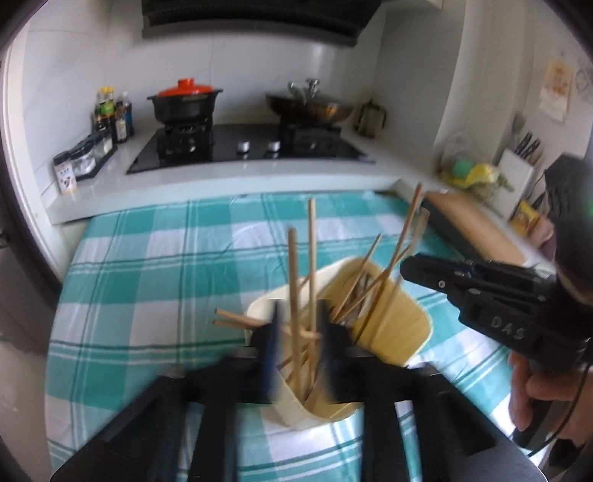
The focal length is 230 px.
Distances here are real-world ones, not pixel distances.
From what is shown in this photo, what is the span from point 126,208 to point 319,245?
45.9 cm

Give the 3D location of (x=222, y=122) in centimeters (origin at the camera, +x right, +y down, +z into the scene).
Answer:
(-33.0, -53.1, 92.0)

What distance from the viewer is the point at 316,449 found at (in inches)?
7.52

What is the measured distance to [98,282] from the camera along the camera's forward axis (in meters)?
0.31

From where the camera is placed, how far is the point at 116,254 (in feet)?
1.19

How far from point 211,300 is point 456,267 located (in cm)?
32.0

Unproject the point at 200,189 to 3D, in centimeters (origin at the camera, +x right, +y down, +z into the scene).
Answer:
(-22.2, -12.1, 50.2)

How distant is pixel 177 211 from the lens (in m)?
0.47

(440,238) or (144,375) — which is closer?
(144,375)

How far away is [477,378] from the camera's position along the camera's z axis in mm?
258

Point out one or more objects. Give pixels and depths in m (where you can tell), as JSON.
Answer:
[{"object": "red-lidded pot", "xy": [185, 99], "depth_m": 0.538}, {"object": "cream utensil holder", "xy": [398, 322], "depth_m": 0.232}, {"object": "wok", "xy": [311, 105], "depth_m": 0.619}, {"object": "black hob", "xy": [242, 147], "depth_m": 0.606}, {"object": "chopstick", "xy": [293, 284]}]

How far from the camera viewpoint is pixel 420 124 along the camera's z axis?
773mm

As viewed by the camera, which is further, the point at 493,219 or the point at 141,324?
the point at 493,219

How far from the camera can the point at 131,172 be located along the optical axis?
491mm

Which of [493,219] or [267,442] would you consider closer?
[267,442]

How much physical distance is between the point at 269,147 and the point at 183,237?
36.9 cm

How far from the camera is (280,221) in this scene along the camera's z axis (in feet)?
1.65

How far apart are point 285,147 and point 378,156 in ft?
1.18
